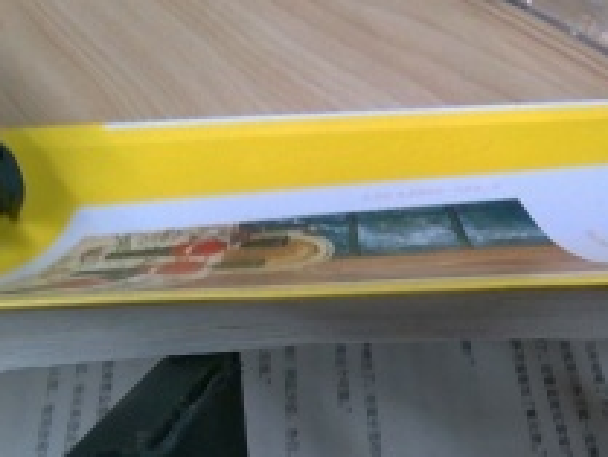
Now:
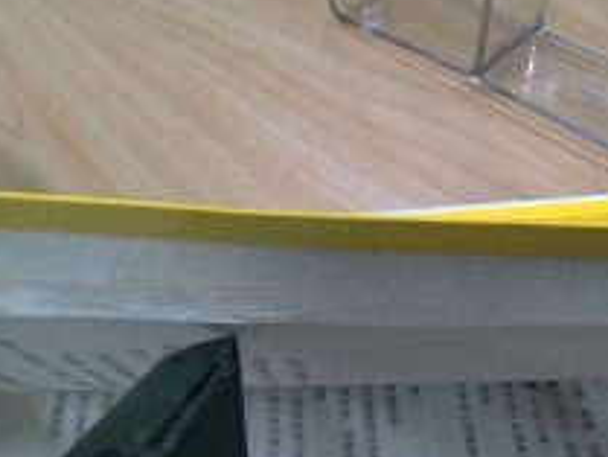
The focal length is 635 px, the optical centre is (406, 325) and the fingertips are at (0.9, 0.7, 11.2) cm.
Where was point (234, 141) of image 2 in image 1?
[223, 39]
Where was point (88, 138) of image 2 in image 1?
[68, 31]
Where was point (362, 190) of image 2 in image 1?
[355, 92]
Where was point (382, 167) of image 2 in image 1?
[377, 70]
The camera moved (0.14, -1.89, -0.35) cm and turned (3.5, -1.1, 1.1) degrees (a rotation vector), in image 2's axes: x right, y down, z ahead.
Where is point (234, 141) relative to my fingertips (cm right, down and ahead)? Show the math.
Same point in image 1: (223, 39)
Lens distortion: small
Without the rotation = (223, 39) rotated by (-3.5, 1.1, -1.1) degrees = (236, 89)
Shift in y = 89 - 141 = -52 px
Pixels from centre = 89 - 325 = -236 px
Depth = (focal length * move down - pixels from centre * move ahead) / shift = (635 * (-1.89) - (-236) * (-0.35)) / (-52) = (-1200.15 - 82.6) / (-52) = -1282.75 / (-52) = 24.7 cm
Right of the camera = (x - centre x) * depth / focal length = (234 - 406) * 24.7 / 635 = -6.7 cm
Down from the camera = (y - centre y) * depth / focal length = (141 - 325) * 24.7 / 635 = -7.2 cm
Offset = (right, down, depth) - fingertips = (-6.7, -7.2, 24.7) - (0.9, 0.7, 11.2) = (-7.6, -7.9, 13.5) cm
If I closed now, would that point be between the fingertips? no
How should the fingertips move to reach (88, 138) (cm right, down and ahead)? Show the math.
Same point in image 1: (68, 31)
Lens distortion: small
Without the rotation = (68, 31) rotated by (-3.5, 1.1, -1.1) degrees = (87, 86)
Shift in y = 86 - 138 = -52 px
Pixels from centre = 86 - 325 = -239 px
Depth = (focal length * move down - pixels from centre * move ahead) / shift = (635 * (-1.89) - (-239) * (-0.35)) / (-52) = (-1200.15 - 83.65) / (-52) = -1283.8 / (-52) = 24.7 cm
Right of the camera = (x - centre x) * depth / focal length = (88 - 406) * 24.7 / 635 = -12.4 cm
Down from the camera = (y - centre y) * depth / focal length = (138 - 325) * 24.7 / 635 = -7.3 cm
Offset = (right, down, depth) - fingertips = (-12.4, -7.3, 24.7) - (0.9, 0.7, 11.2) = (-13.3, -8.0, 13.5) cm
If I closed now, would that point be between the fingertips? no
